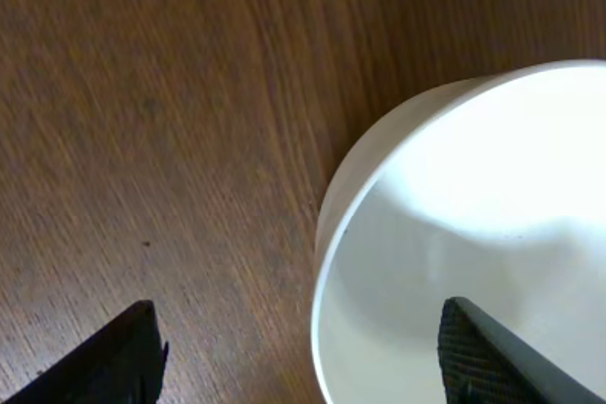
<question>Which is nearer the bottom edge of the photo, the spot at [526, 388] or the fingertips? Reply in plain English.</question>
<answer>The spot at [526, 388] is nearer the bottom of the photo than the fingertips.</answer>
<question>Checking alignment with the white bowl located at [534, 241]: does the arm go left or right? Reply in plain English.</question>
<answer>The white bowl located at [534, 241]? right.</answer>
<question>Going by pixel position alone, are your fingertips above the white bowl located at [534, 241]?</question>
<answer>No.</answer>
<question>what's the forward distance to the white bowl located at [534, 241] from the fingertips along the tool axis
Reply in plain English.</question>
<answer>The white bowl located at [534, 241]: 0.070 metres.</answer>
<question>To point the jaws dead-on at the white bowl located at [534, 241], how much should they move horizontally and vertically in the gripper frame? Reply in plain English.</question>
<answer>The gripper should go 0.080 metres to the right and 0.032 metres down.</answer>
